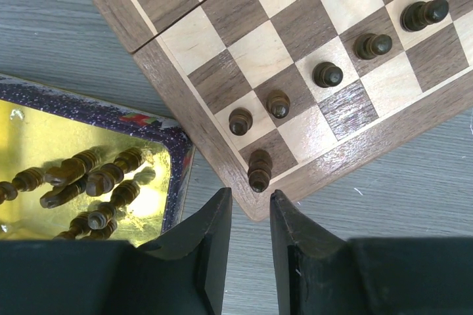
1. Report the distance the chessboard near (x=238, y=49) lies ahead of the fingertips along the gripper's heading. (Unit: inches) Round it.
3 inches
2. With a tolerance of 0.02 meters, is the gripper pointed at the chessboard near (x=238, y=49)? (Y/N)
N
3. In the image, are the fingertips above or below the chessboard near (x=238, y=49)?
below
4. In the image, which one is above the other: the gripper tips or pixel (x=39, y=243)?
the gripper tips
